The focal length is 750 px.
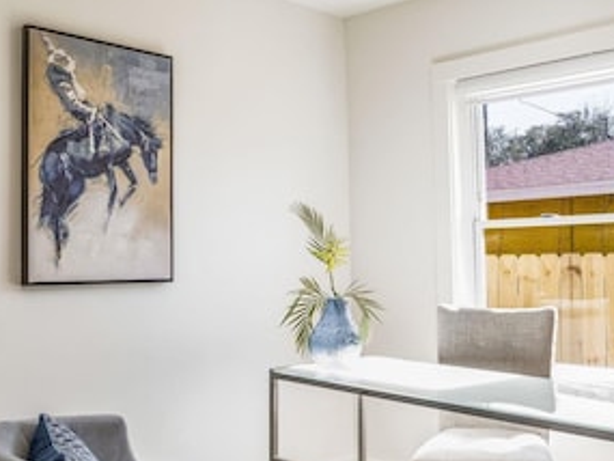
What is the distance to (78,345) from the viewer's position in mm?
2896

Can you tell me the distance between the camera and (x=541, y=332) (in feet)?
9.81

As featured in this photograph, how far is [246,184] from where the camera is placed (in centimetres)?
359

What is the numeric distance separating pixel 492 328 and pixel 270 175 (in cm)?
131

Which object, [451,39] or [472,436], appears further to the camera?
[451,39]

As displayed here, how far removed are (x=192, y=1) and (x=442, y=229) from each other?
159 centimetres

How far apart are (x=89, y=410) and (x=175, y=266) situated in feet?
2.37

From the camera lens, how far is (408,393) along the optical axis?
252 cm

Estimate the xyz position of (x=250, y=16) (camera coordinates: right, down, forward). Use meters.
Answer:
(-0.28, -1.02, 3.68)

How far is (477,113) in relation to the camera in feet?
12.3

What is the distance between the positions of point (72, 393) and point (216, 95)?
1.49 metres

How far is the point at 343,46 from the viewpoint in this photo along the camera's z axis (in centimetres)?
419

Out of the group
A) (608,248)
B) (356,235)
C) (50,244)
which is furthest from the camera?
(356,235)

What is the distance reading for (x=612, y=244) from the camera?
10.8ft

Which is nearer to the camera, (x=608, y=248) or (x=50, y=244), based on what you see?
(x=50, y=244)

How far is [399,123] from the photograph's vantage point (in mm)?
3932

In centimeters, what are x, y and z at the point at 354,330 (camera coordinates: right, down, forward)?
(18, 40, 297)

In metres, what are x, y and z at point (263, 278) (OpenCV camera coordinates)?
(-0.22, 0.24, 3.66)

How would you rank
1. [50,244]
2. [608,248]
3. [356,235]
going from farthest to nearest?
[356,235]
[608,248]
[50,244]

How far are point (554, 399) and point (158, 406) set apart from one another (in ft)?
5.36

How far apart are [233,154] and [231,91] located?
0.29 meters

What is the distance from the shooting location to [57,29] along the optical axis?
114 inches

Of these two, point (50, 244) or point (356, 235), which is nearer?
point (50, 244)
